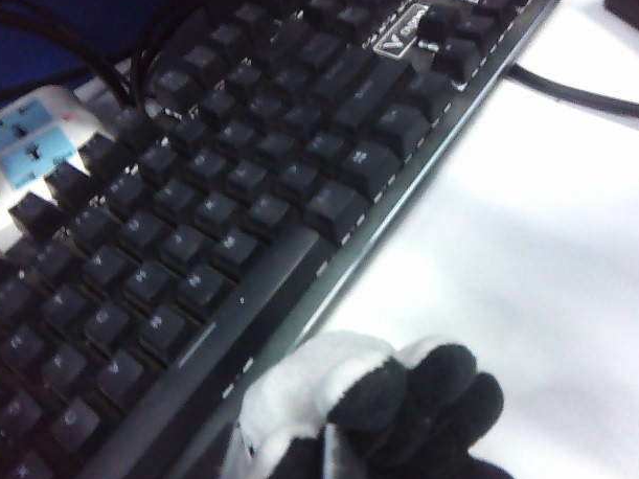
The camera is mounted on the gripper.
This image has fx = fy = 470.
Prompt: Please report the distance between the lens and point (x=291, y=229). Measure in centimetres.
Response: roughly 17.7cm

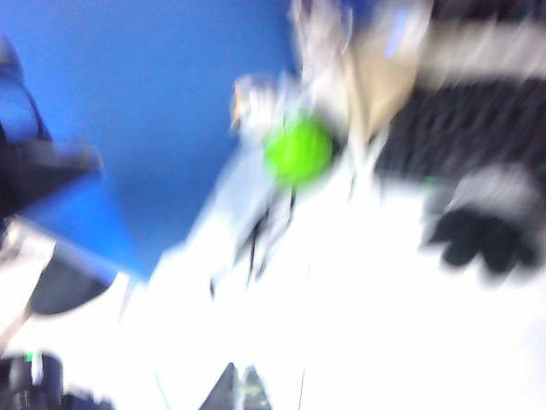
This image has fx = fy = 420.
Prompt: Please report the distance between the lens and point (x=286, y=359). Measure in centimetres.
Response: roughly 39.6cm

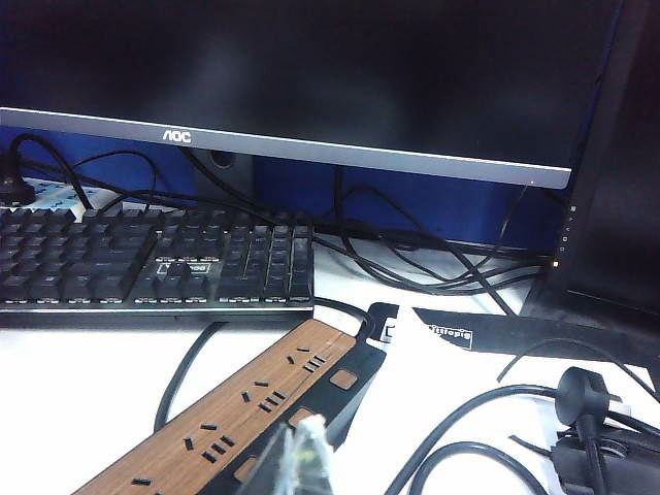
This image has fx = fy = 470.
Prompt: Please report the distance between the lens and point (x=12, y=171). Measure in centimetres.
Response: roughly 48.8cm

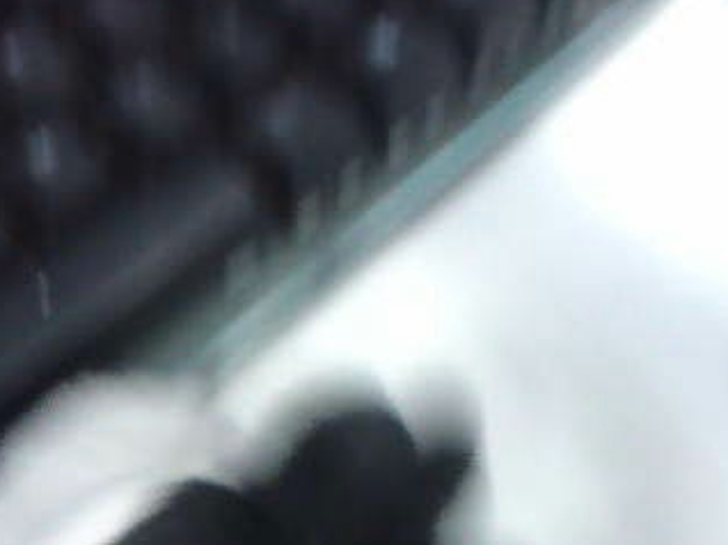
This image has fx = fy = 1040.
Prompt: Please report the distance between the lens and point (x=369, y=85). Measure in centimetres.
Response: roughly 18.4cm

